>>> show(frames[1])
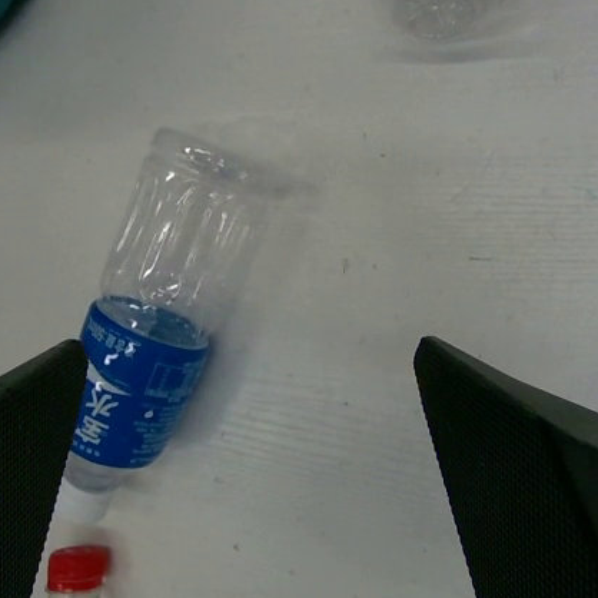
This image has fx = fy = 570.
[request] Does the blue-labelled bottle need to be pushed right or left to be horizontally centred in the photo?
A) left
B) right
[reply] B
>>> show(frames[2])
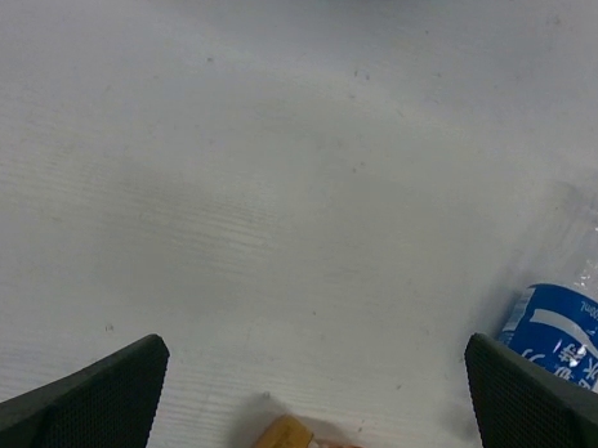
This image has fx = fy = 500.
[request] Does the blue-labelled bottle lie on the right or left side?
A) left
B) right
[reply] B
